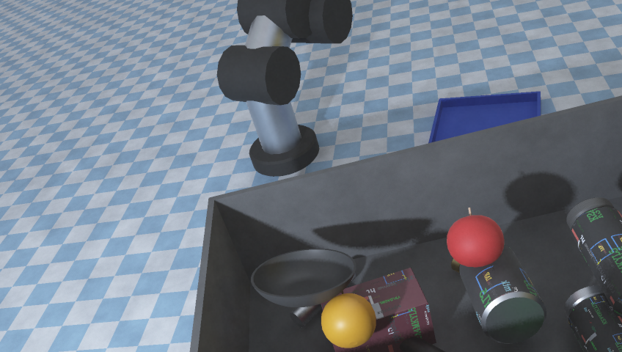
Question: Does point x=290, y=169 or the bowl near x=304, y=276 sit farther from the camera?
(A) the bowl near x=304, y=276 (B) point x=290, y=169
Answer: B

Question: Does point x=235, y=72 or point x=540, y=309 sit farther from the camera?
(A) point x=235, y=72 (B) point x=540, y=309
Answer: A

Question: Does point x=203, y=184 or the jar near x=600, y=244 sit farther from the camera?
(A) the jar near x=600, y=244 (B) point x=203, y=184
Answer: B

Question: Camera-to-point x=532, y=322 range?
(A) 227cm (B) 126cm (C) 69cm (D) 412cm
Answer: C

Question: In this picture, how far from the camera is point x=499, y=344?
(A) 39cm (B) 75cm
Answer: B

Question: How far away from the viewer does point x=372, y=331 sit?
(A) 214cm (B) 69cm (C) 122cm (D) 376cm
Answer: B

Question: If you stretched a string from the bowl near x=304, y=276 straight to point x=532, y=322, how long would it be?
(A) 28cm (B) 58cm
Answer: A

